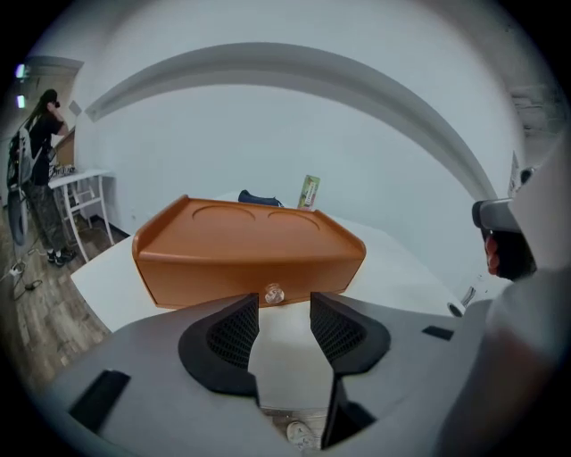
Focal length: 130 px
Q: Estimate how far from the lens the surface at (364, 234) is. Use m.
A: 0.525 m
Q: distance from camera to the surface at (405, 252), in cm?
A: 45.3 cm
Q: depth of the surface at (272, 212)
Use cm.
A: 23.3 cm
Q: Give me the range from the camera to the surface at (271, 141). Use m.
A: 0.619 m
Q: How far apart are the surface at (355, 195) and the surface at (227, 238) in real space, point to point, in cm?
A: 74.8 cm
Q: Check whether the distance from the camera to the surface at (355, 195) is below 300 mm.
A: no
